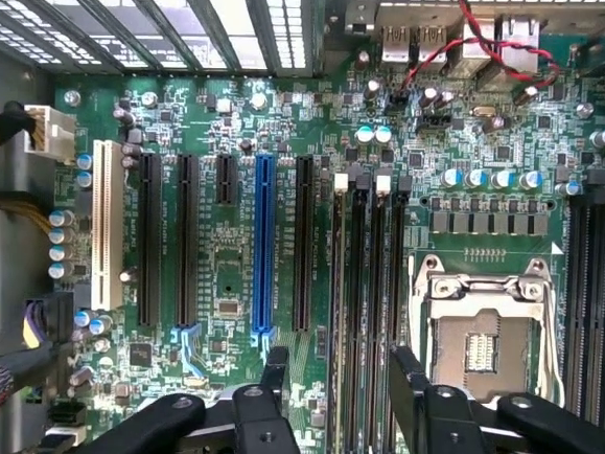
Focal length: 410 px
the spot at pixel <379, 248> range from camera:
8.4 inches.
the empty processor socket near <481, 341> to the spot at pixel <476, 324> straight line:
0.4 inches.
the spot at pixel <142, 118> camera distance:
8.7 inches.
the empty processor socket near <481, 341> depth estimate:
8.3 inches.
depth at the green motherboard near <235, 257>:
8.6 inches.
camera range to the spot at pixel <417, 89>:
8.5 inches.
